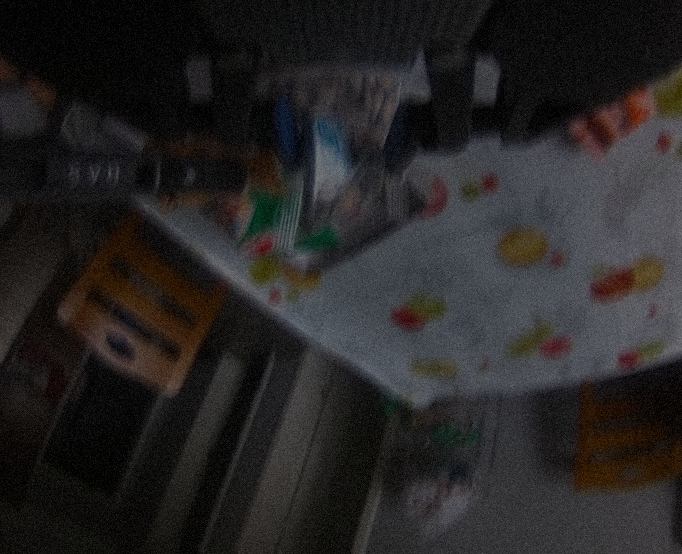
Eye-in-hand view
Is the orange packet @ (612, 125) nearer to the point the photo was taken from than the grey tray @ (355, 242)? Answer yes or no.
Yes.

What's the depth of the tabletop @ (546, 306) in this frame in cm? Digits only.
39.9

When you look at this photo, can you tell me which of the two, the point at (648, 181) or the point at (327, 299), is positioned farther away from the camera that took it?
point at (327, 299)

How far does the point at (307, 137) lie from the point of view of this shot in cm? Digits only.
12.9

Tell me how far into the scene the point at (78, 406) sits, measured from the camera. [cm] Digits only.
286.7

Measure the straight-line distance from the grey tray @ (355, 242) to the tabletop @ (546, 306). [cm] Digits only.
25.4

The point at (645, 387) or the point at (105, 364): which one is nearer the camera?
point at (645, 387)

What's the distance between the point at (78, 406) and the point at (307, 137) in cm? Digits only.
412.3

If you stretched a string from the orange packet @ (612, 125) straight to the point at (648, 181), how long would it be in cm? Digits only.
8.9

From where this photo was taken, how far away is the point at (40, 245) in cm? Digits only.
232.0

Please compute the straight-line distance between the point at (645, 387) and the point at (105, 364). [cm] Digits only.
432.1

